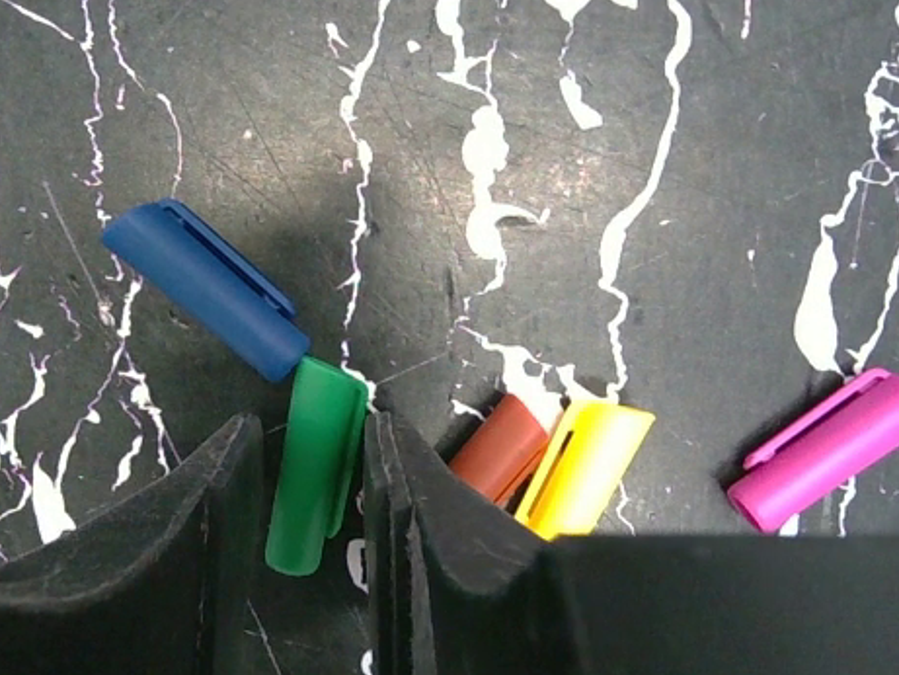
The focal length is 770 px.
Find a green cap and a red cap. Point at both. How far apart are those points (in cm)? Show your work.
Green cap: pixel (314, 461), depth ≈ 14.5 cm
Red cap: pixel (502, 445), depth ≈ 14.4 cm
Gap in the image plane ≈ 3.5 cm
Depth gap = 14.5 - 14.4 = 0.1 cm
Total distance = sqrt(gap in the image plane^2 + depth gap^2) = sqrt(3.5^2 + 0.1^2) = 3.5 cm
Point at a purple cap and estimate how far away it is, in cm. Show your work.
Position in the image: (835, 447)
Edges: (810, 410), (854, 476)
Size in pixels = sqrt((854 - 810)^2 + (476 - 410)^2) = 79 px
Physical size ≈ 1.5 cm
Depth = focal length * physical size / size in pixels = 770 * 1.5 / 79 = 14.6 cm
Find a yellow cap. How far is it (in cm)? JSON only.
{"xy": [584, 465], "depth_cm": 14.5}
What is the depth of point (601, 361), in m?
0.152
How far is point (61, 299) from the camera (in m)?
0.148
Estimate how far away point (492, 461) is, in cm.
14.4
